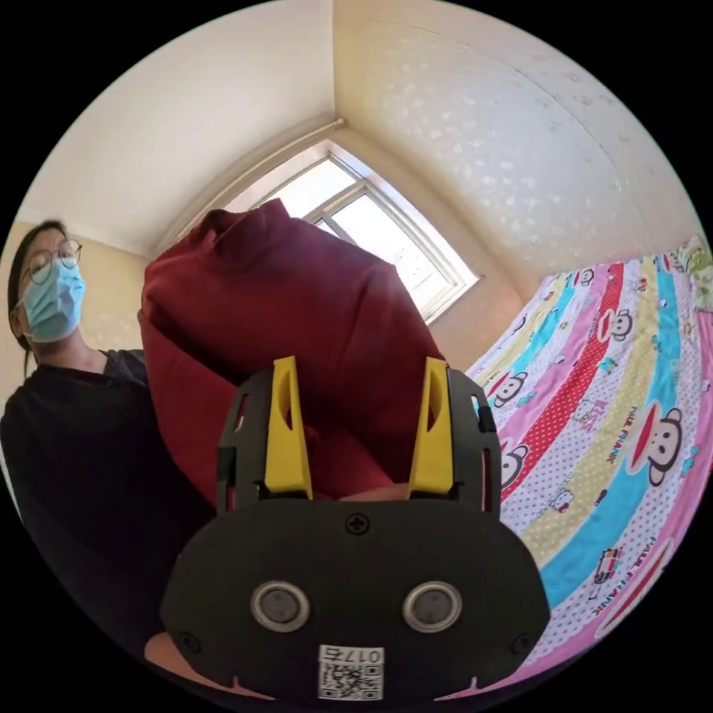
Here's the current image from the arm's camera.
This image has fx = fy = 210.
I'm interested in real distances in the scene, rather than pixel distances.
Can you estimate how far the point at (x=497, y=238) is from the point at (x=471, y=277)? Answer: The point at (x=471, y=277) and the point at (x=497, y=238) sit about 0.47 m from each other.
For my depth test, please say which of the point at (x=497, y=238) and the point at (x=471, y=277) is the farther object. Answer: Of the point at (x=497, y=238) and the point at (x=471, y=277), the one with the larger depth is the point at (x=471, y=277).
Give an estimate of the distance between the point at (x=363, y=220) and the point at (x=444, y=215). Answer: The vector from the point at (x=363, y=220) to the point at (x=444, y=215) has a length of 0.84 m.
